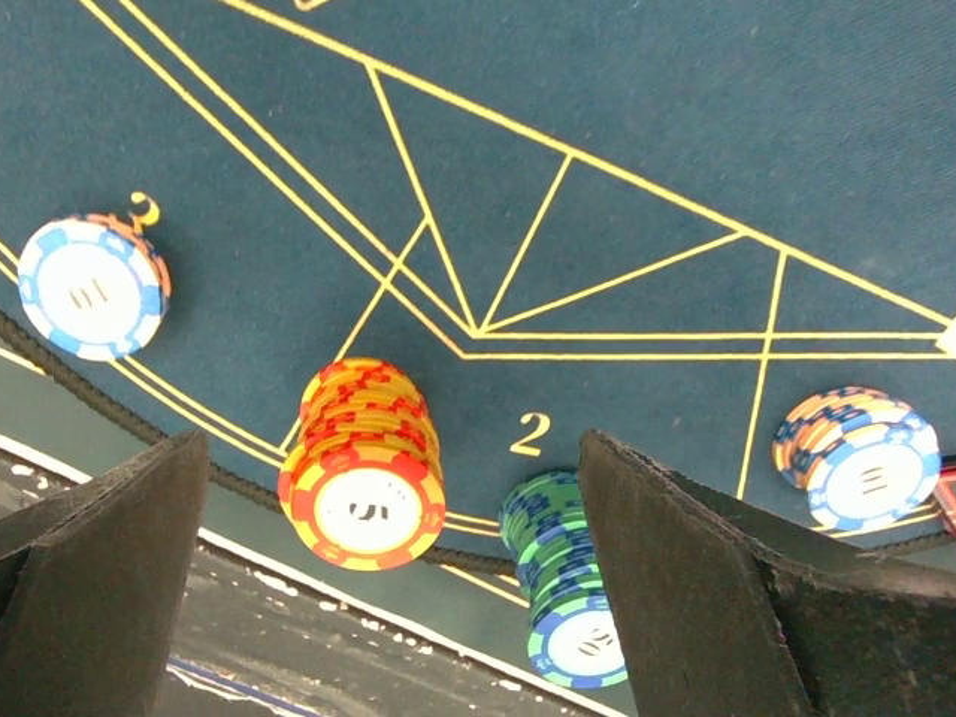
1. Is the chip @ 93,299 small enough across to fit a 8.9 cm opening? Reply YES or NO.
YES.
